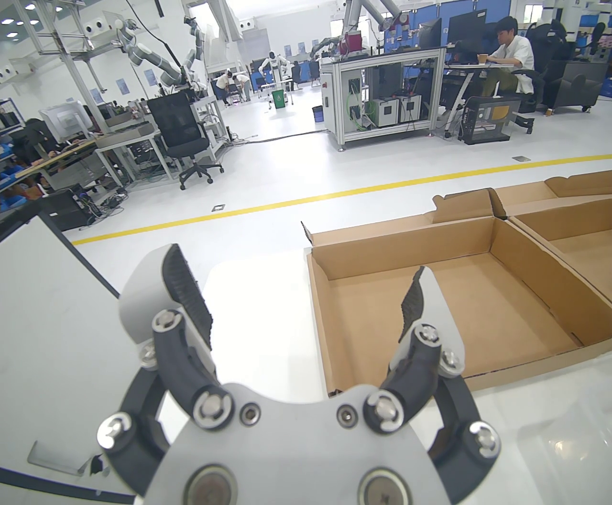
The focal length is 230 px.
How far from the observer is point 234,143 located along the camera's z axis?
395.9cm

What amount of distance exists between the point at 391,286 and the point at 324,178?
7.203 ft

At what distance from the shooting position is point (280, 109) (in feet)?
16.930

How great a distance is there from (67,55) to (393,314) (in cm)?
488.3

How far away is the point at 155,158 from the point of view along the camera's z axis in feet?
11.513

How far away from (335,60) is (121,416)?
3.242m

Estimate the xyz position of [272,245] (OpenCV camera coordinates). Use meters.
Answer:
(-0.185, -0.080, 1.691)

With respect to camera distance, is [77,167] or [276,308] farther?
[77,167]

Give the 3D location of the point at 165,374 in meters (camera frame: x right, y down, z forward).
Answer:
(-0.042, 0.038, 0.070)

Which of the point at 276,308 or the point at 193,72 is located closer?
the point at 276,308

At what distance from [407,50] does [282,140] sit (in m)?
1.973

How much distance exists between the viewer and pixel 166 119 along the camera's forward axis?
264.7cm

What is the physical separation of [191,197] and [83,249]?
116.3 centimetres

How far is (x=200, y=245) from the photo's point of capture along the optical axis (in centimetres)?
184.8

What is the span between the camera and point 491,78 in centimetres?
225.6

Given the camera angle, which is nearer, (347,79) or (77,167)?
(347,79)

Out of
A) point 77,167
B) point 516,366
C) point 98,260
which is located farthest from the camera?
point 77,167

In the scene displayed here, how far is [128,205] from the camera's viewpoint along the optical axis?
9.040ft

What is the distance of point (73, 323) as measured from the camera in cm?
41.1

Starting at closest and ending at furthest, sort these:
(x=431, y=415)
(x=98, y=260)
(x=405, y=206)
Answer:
(x=431, y=415) → (x=405, y=206) → (x=98, y=260)

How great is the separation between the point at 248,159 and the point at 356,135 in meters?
1.526

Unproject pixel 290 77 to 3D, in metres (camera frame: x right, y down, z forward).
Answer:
(-0.185, -4.364, 5.439)

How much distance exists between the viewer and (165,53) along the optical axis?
3.144 meters
